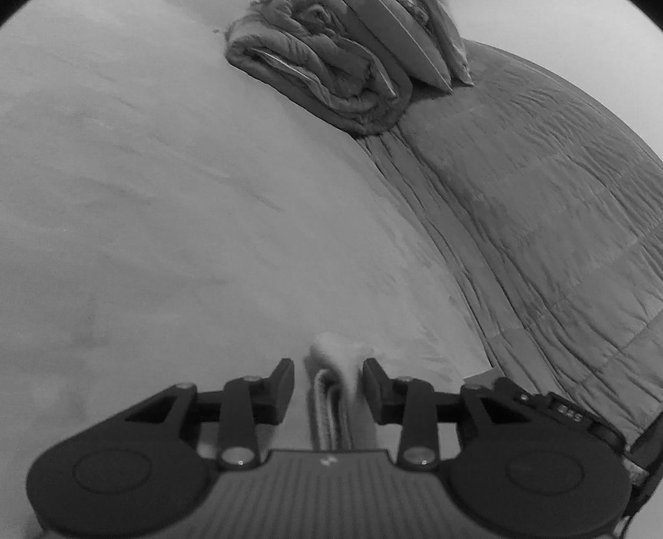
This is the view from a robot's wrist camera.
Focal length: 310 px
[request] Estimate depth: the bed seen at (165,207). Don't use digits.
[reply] One hundred sixty-six millimetres
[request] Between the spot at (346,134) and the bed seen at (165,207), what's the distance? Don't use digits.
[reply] Seven hundred sixteen millimetres
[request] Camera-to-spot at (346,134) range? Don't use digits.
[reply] Seven hundred fifty-nine millimetres
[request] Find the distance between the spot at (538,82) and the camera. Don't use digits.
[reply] Five hundred eighty-one millimetres
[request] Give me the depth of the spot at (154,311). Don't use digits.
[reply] One hundred twenty-six millimetres
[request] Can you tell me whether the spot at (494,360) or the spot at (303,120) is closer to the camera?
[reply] The spot at (494,360)
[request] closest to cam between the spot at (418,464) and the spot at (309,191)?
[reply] The spot at (418,464)
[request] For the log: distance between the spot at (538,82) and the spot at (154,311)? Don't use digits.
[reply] One thousand seventeen millimetres
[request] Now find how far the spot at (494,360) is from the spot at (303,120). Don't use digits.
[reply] Five hundred forty-eight millimetres
